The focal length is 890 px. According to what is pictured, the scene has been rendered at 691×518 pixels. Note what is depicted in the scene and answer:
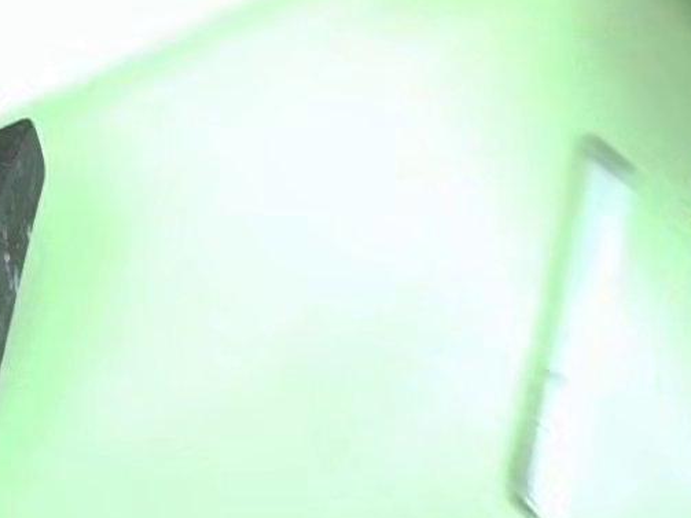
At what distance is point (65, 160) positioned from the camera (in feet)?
1.027

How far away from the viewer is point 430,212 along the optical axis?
335 mm

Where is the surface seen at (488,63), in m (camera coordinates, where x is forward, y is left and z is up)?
(0.347, -0.056, 0.077)

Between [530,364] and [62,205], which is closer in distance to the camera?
[62,205]

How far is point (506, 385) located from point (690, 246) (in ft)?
0.307

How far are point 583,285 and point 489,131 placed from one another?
68mm

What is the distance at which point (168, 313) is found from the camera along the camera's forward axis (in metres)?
0.313

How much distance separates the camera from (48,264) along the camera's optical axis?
12.12 inches

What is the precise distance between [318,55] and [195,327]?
11.2 cm

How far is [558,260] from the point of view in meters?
0.342

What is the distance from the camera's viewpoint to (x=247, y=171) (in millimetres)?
324

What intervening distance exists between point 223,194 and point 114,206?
3.9 cm

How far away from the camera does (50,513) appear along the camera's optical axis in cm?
29.8

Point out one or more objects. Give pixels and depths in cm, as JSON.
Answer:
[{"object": "slim white pen", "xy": [580, 335], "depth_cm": 33.8}]

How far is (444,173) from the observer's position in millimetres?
338

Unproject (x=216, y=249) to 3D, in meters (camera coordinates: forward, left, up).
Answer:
(0.319, 0.047, 0.004)

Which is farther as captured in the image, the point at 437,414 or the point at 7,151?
the point at 437,414
